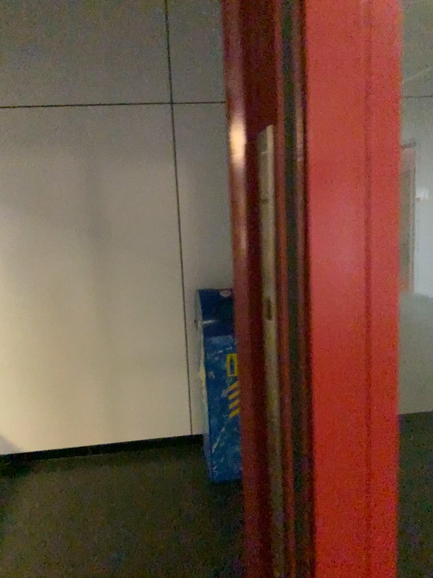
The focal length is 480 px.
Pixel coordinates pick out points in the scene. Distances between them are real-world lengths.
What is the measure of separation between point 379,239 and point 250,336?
4.4 inches

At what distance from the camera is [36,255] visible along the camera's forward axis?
2.88 m

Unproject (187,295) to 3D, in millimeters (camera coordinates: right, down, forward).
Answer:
(-178, 82, 3025)

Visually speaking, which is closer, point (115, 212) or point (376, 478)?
point (376, 478)

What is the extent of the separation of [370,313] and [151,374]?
9.43ft

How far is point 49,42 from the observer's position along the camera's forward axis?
8.92 ft

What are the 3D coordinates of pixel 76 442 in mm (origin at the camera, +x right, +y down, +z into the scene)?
(-888, 1021, 3080)

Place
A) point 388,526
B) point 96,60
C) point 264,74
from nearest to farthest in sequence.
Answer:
point 264,74, point 388,526, point 96,60

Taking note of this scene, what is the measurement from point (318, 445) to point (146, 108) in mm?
2794

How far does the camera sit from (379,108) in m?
0.27

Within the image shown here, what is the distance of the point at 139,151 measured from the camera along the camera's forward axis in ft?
9.37

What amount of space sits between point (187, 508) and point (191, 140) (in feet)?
6.74

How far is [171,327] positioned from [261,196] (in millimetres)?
2760

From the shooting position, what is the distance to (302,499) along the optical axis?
0.31 meters

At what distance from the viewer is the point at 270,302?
32 centimetres

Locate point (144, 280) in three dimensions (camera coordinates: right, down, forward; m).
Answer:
(-0.44, -0.02, 2.97)

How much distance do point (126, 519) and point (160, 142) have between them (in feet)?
6.78

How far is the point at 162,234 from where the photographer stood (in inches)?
116

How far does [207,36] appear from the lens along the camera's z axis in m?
2.78

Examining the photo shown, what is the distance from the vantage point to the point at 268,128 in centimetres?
29

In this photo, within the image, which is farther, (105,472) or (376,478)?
(105,472)

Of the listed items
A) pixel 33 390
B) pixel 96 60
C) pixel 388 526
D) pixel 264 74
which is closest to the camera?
pixel 264 74

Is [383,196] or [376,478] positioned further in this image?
[376,478]
